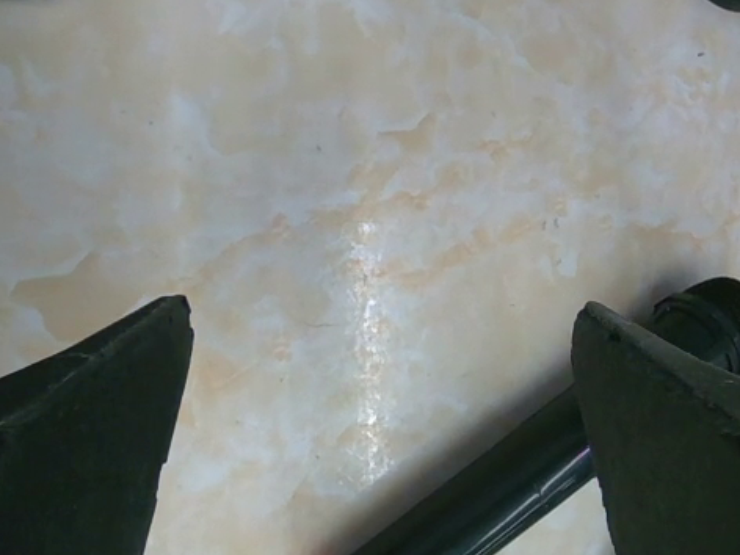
Measured sideways from the fingers, the position of the black microphone at (x=712, y=319) is 16 cm to the right.
The axial distance from the jaws to the black microphone at (x=712, y=319) is 9 cm.
